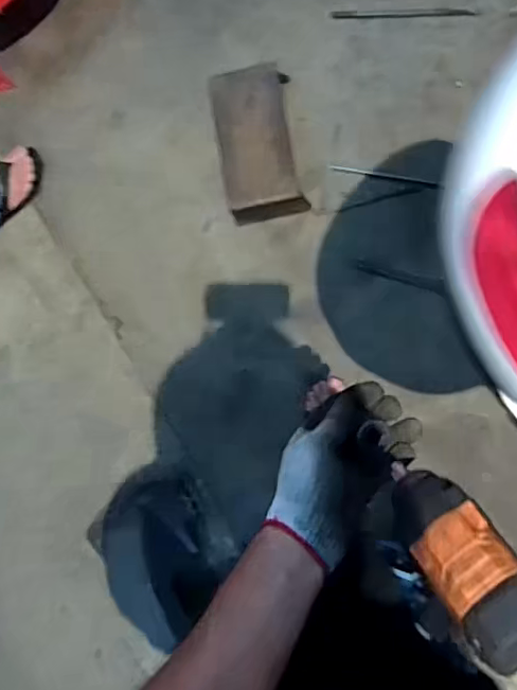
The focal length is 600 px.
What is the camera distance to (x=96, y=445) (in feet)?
4.956

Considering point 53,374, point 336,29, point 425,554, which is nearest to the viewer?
point 425,554

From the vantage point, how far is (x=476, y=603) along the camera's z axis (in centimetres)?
36.5

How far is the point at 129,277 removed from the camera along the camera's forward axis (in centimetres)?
143.2

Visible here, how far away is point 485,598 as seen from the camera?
1.194ft

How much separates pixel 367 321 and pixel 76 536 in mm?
864

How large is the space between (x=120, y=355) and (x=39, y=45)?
0.805 meters

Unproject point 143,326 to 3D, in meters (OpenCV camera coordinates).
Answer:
(-0.263, -0.050, 1.441)

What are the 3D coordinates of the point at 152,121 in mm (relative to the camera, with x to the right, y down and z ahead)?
(-234, -502, 1320)

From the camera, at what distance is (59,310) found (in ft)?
4.799

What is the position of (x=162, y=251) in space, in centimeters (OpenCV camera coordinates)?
(-21.8, -22.3, 140.7)

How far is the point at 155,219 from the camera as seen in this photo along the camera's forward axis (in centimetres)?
139.2

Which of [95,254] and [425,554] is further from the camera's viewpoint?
[95,254]

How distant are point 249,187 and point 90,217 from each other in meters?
0.385

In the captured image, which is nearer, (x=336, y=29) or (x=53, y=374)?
(x=336, y=29)

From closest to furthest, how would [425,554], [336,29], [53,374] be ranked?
[425,554] → [336,29] → [53,374]

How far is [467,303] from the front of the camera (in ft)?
1.069

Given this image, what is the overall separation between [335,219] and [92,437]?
30.41 inches

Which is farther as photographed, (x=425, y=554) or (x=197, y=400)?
(x=197, y=400)

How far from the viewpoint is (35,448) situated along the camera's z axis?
152.0cm

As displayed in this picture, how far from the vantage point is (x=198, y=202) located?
137.0 centimetres

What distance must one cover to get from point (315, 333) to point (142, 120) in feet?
2.017

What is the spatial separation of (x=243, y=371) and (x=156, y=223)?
0.397 meters
